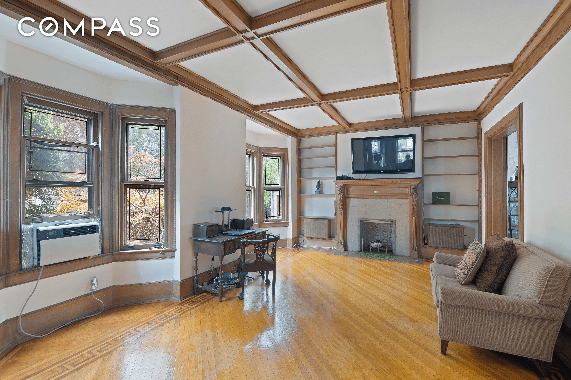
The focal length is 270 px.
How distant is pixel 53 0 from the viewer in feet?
7.04

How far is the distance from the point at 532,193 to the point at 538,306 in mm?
1504

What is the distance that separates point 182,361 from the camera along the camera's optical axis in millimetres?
2186

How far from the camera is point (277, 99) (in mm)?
4598

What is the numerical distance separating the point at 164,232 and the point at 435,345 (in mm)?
3261

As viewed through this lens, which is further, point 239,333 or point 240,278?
point 240,278

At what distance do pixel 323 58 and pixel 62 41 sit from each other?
2.58 meters

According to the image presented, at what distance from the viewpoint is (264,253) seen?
356cm

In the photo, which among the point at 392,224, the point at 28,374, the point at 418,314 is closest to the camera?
the point at 28,374

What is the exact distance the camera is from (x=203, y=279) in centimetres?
379

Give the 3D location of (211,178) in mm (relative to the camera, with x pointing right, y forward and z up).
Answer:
(-1103, 4004, 166)

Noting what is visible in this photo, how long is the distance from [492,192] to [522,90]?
6.81 ft

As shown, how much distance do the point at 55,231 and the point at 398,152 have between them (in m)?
5.76

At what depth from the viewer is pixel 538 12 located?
2.28 meters

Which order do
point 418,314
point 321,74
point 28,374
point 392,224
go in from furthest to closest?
point 392,224
point 321,74
point 418,314
point 28,374

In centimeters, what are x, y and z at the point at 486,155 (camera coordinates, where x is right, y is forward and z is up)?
(357, 476, 62)

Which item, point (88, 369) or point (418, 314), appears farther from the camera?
point (418, 314)

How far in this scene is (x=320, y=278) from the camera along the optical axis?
431cm

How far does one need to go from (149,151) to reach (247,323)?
97.1 inches

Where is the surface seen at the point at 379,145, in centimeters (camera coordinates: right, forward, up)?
(208, 589, 99)

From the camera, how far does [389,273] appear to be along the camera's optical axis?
4578mm

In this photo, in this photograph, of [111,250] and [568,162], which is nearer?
[568,162]

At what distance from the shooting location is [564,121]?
2258mm
